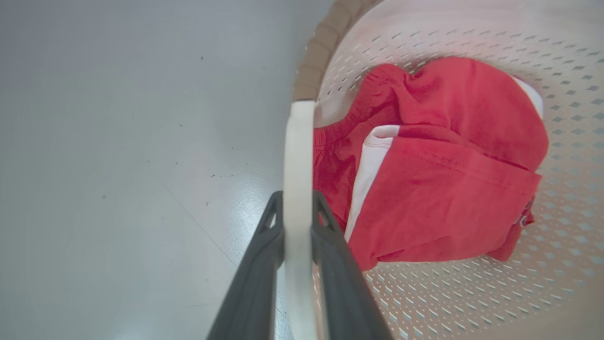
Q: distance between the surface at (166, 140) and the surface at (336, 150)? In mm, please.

They're about 192 millimeters apart.

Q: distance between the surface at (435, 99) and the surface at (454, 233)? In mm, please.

They're about 112 millimeters apart.

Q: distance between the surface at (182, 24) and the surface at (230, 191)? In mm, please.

They're about 190 millimeters apart.

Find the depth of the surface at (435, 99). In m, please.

Somewhere near 0.18 meters.

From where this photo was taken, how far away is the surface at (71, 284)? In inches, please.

The surface at (71, 284) sits about 11 inches away.

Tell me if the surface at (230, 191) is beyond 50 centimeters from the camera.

Nope

